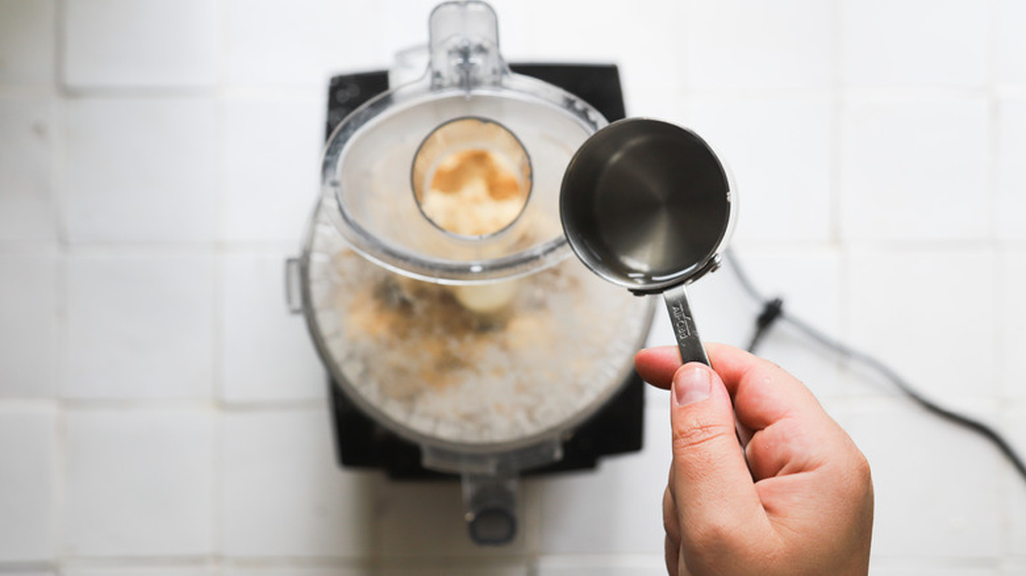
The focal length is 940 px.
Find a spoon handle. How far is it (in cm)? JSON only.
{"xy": [684, 325], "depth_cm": 29.4}
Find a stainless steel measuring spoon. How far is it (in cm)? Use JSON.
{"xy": [649, 213], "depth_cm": 31.0}
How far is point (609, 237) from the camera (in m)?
0.311
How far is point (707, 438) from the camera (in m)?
0.281
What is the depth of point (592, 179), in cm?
31.0
